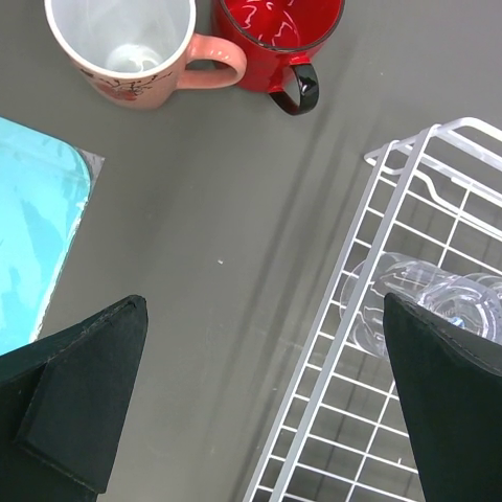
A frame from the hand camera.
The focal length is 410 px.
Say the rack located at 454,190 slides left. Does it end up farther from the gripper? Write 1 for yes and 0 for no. 0
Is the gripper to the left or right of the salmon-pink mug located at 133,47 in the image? Right
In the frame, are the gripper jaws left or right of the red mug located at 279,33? Left
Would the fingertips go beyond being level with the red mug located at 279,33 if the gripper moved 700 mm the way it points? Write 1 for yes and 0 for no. 1
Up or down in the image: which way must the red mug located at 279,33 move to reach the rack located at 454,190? Down
